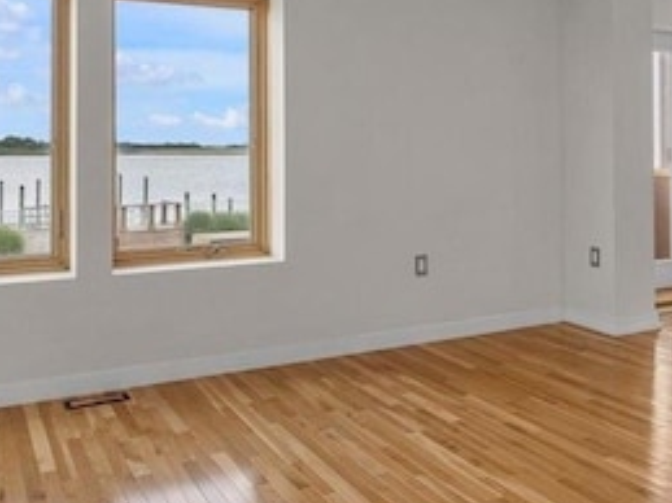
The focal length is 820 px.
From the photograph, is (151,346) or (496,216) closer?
(151,346)

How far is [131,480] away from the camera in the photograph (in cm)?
328

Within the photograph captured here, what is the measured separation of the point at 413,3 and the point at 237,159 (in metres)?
1.47

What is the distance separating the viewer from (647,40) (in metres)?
5.23

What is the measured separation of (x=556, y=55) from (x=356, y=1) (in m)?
1.61

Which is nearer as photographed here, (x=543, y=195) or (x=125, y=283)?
(x=125, y=283)

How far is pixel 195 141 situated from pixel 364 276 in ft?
4.20

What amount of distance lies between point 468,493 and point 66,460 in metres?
1.60

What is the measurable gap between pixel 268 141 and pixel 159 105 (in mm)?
649

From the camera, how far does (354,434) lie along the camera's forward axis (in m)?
3.68

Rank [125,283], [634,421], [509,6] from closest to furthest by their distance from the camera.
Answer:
[634,421], [125,283], [509,6]

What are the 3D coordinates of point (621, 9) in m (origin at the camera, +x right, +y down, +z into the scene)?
(1.89, -1.60, 5.07)

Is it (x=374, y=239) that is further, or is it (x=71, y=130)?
(x=374, y=239)

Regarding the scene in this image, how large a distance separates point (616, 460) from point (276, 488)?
132 centimetres

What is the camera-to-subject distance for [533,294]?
5633 millimetres

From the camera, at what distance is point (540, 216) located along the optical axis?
5.59 meters

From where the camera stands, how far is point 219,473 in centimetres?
332

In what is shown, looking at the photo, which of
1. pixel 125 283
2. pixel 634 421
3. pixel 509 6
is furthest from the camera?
pixel 509 6

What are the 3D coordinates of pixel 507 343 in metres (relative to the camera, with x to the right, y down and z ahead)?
(1.10, 0.57, 5.20)

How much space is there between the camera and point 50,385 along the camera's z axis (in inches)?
169

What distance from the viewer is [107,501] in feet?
10.2

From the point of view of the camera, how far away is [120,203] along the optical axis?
4.55 meters

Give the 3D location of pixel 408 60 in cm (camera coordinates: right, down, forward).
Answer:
(46, -120, 499)
